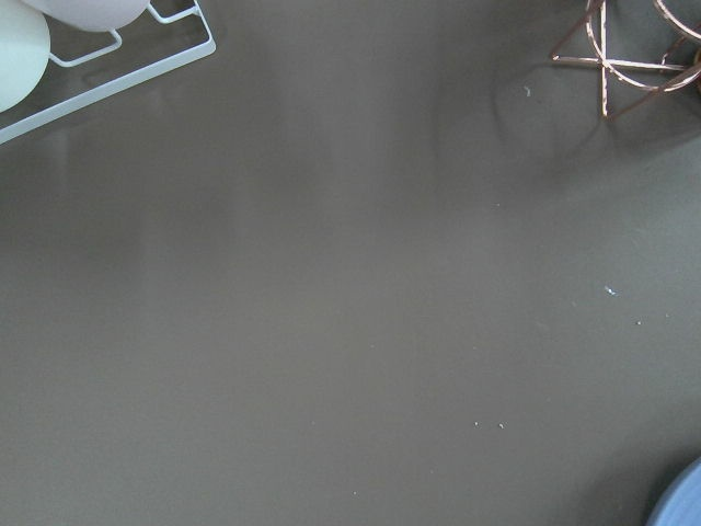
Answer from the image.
Query: 720 millimetres: is the spot at (113,479) farther than that from the camera? Answer yes or no.
Result: no
Query: 200 millimetres: is the spot at (500,78) farther than that from the camera? Answer yes or no.
Result: yes
Query: 660 millimetres: is the spot at (81,486) farther than that from the camera? Answer yes or no.
Result: no
Query: 700 millimetres: is the spot at (118,83) farther than that from the camera? Answer yes or no.
Result: no
